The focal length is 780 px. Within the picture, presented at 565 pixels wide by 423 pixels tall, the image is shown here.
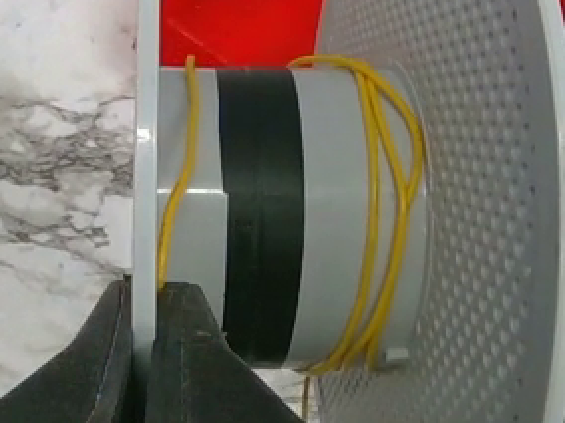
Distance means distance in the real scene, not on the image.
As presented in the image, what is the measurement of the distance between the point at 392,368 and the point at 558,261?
7.2 centimetres

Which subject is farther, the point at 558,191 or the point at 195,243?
the point at 195,243

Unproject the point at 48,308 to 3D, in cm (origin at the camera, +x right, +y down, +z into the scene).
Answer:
(-12.6, 5.3, 41.0)

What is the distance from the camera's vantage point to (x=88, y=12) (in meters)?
0.460

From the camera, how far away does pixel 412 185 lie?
6.81 inches

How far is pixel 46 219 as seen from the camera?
0.421 metres

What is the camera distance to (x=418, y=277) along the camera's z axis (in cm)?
17.5

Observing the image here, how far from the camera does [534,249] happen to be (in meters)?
0.131

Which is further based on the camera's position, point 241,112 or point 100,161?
point 100,161

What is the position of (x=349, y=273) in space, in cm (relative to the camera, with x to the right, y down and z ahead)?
(1.4, 1.4, 17.7)

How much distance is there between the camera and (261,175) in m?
0.173

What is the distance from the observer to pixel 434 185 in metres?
0.170

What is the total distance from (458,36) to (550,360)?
0.219 feet

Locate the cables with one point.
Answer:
[396,217]

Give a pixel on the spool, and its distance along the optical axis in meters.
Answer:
(275, 217), 0.173 meters

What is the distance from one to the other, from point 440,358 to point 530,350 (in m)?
0.035

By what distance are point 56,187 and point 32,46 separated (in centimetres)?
8.7

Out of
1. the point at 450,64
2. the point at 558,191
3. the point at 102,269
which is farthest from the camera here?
the point at 102,269

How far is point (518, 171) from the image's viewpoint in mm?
136
